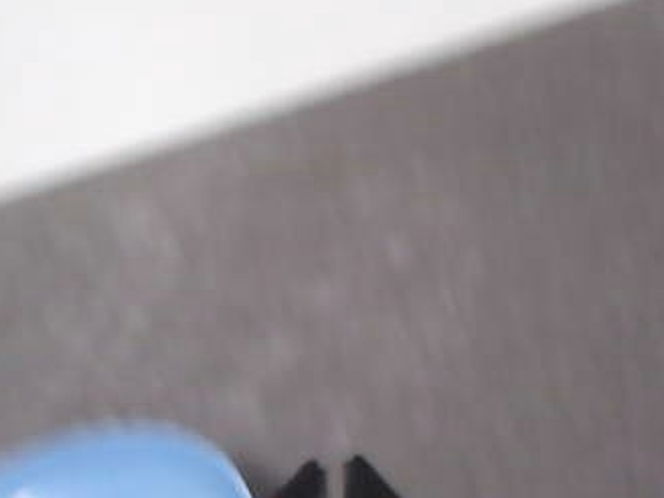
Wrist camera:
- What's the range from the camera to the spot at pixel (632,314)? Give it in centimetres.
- About 38.7 centimetres from the camera.
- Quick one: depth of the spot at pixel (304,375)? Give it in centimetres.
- About 43.1 centimetres from the camera.
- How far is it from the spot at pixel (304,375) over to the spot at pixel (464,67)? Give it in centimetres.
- I'd say 36.6 centimetres.
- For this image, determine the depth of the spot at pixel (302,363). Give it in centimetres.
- Its depth is about 44.0 centimetres.
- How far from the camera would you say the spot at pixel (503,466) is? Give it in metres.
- Maybe 0.336 metres.
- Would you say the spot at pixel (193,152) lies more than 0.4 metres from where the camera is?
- yes
